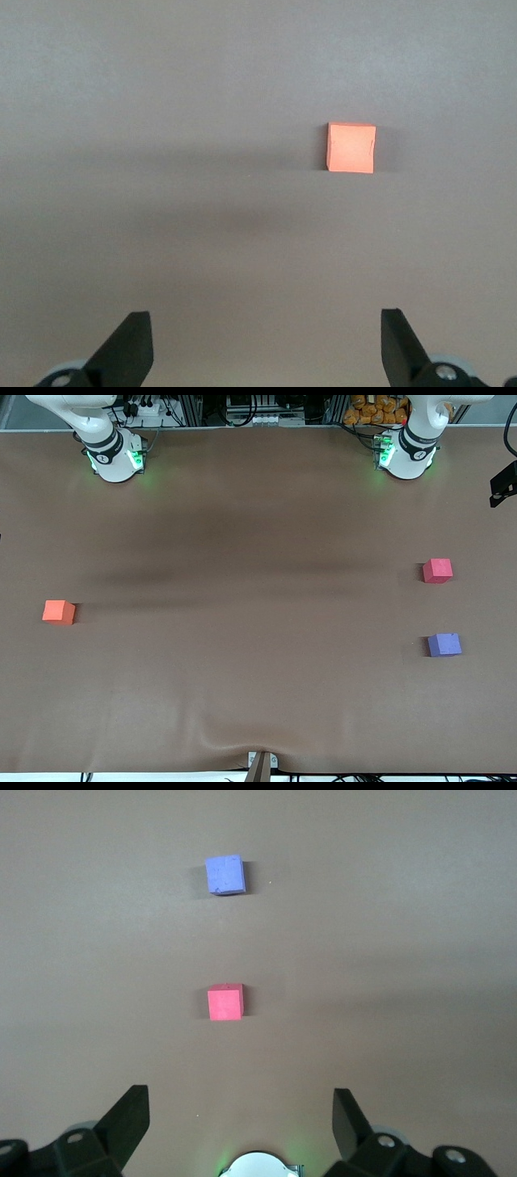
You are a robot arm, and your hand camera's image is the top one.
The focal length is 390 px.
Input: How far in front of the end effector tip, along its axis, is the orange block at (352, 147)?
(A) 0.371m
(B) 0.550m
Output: (A)
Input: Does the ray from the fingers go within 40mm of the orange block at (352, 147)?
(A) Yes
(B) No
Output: (B)
